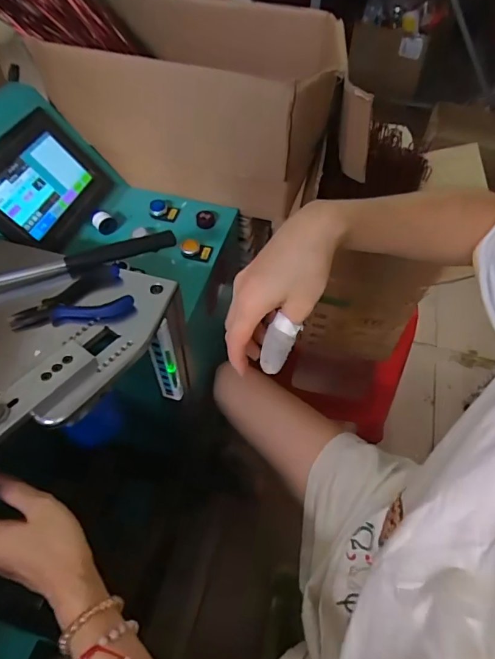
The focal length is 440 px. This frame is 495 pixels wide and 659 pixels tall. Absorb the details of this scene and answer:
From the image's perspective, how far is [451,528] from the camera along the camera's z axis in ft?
0.932

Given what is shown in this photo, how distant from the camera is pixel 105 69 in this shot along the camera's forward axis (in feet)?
1.866

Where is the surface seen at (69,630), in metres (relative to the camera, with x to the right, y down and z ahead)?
(-0.134, 0.227, 0.342)

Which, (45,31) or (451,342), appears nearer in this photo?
(45,31)

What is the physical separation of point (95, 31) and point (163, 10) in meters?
0.121

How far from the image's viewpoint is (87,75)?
0.583 m

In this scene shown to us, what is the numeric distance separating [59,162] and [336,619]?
69.1cm

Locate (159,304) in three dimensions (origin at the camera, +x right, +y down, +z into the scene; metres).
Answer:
(-0.099, -0.029, 0.499)

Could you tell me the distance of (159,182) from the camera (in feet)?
2.348

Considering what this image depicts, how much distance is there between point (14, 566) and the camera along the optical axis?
0.374 m

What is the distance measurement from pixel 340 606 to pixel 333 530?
0.124 metres

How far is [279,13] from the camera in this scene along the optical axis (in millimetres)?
677

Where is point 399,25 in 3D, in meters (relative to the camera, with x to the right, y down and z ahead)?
(0.731, -1.458, 2.046)

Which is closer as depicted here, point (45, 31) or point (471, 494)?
point (471, 494)

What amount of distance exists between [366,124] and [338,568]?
22.26 inches

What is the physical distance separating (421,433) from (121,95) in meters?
1.265

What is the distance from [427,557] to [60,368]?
34.9cm

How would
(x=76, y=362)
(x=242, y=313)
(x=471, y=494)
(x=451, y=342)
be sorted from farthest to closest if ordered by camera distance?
1. (x=451, y=342)
2. (x=76, y=362)
3. (x=242, y=313)
4. (x=471, y=494)

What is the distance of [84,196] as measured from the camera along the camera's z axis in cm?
68.6

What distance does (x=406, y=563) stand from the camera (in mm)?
309

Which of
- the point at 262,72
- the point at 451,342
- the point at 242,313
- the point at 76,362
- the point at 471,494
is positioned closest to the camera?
the point at 471,494

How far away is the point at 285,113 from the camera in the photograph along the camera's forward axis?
0.586m

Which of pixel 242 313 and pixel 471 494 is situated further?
pixel 242 313
